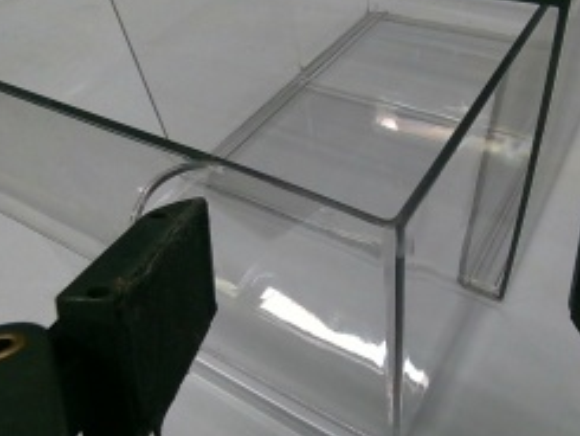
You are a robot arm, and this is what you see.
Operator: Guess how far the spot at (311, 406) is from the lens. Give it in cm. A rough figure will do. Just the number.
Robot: 16
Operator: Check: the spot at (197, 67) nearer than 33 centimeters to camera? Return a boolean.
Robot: True
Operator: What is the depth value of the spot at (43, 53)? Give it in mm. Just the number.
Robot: 189
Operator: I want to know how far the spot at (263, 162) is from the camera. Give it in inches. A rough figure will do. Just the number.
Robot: 10
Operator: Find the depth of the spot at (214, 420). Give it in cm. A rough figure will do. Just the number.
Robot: 17
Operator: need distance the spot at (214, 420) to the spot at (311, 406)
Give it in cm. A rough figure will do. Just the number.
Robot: 3
